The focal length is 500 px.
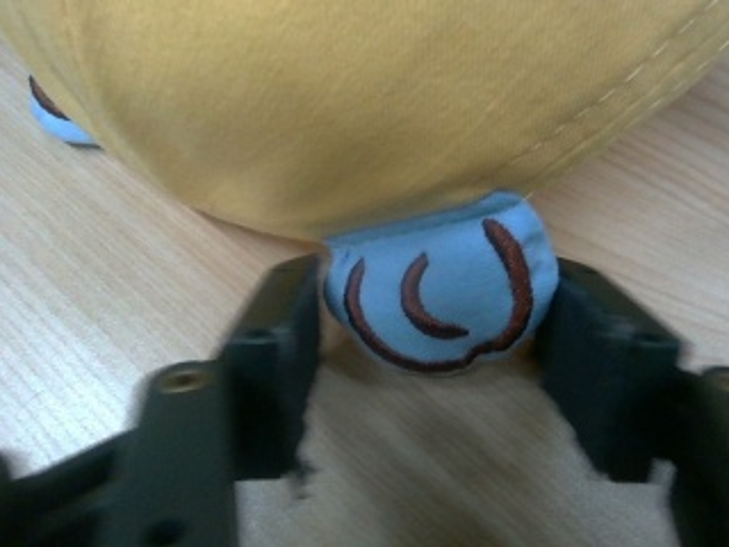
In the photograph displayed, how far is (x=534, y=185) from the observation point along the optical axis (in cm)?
7.6

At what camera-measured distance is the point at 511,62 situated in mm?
60

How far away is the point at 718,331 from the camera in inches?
4.29

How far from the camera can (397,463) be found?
0.331 feet

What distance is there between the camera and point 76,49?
70 millimetres

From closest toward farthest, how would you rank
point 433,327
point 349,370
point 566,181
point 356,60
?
point 356,60
point 433,327
point 349,370
point 566,181

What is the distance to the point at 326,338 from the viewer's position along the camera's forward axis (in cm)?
11.4

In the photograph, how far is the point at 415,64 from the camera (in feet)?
0.198

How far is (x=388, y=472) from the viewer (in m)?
0.100

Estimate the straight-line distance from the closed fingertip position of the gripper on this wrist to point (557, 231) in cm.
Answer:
4.3

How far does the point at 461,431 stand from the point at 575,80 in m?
0.071

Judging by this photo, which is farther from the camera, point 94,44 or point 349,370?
point 349,370

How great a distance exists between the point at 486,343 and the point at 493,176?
33 mm

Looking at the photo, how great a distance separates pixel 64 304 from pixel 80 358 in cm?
1.6

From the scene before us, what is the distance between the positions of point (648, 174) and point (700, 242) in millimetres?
23

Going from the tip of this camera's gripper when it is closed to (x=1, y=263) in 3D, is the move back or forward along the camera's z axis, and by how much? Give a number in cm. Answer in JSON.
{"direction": "forward", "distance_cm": 1.8}

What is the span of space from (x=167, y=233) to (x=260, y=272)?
2.9 centimetres

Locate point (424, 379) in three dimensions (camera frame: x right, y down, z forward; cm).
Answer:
(1.3, 2.3, 10.9)

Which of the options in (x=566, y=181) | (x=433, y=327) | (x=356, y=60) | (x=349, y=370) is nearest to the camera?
(x=356, y=60)

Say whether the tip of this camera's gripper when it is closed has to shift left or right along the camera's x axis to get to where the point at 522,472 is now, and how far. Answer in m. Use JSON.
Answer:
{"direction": "right", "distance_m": 0.020}

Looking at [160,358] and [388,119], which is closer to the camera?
[388,119]

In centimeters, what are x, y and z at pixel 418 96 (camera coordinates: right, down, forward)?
(0.7, -2.3, 6.3)

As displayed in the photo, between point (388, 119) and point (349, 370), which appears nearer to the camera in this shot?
point (388, 119)

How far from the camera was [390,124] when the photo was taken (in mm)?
66

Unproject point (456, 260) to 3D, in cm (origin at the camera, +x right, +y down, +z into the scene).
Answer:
(1.6, -0.2, 8.5)

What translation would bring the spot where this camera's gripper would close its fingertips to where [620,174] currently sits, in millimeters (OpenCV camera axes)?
(57, -35, 19)

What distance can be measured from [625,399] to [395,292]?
0.134 feet
